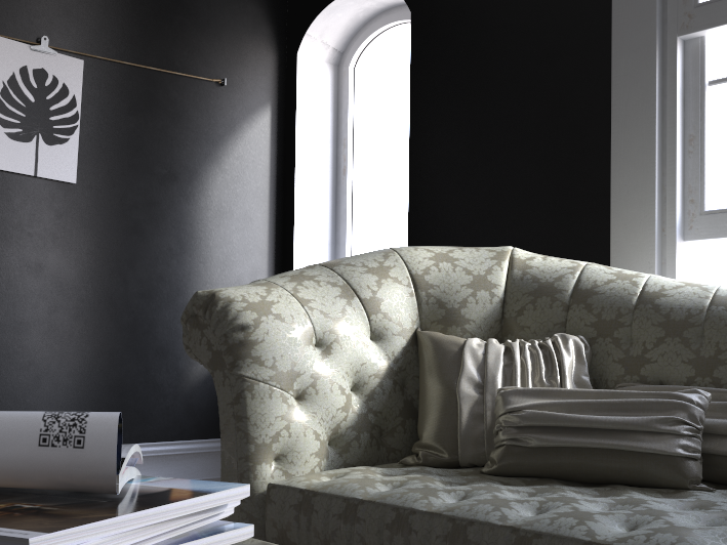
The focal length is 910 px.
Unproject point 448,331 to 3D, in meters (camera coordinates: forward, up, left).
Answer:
(2.86, -0.19, -0.27)

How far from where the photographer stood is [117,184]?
14.0ft

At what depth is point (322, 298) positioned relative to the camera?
2.71 metres

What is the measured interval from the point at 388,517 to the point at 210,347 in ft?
2.56

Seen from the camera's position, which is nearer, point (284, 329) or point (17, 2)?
point (284, 329)

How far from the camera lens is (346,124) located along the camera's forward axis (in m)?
5.10

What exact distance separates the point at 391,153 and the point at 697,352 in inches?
104

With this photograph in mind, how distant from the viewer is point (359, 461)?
262cm

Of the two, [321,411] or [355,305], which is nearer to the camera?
[321,411]

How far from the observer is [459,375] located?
2580 mm

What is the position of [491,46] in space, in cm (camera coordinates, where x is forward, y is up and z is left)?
(403, 98, -55)

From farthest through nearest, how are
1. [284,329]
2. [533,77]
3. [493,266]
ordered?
[533,77], [493,266], [284,329]

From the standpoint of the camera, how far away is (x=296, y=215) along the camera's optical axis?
4.91 meters

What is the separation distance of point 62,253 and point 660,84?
102 inches

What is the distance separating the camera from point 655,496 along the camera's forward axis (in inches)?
81.7

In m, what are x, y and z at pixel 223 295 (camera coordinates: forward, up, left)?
(2.55, -0.07, 0.40)

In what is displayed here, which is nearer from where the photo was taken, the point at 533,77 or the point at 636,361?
the point at 636,361

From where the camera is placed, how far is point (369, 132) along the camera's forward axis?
5.02m

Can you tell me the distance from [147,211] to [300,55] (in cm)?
129

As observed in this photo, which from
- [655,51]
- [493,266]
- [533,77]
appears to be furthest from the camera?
[533,77]

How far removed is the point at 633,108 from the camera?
3.37 m

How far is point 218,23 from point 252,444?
9.69 feet

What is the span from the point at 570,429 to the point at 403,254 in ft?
3.08
